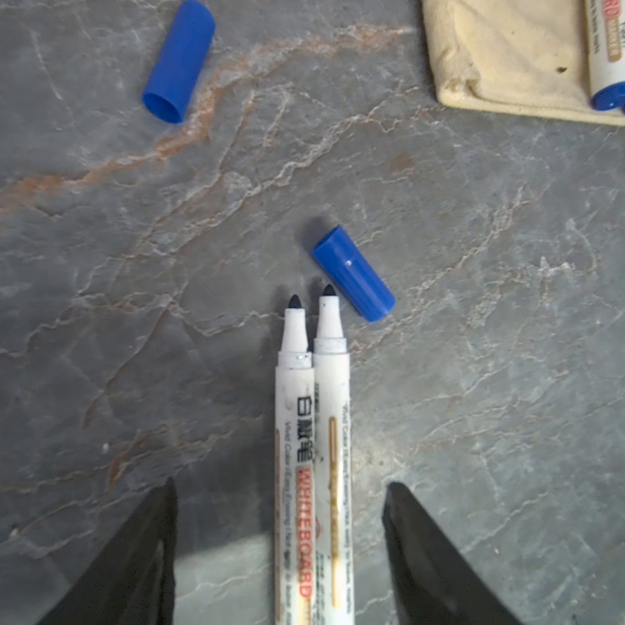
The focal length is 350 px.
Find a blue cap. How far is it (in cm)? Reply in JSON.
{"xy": [354, 273], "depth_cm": 12.4}
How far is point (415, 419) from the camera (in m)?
0.142
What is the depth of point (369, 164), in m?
0.141
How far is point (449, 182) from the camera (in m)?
0.150
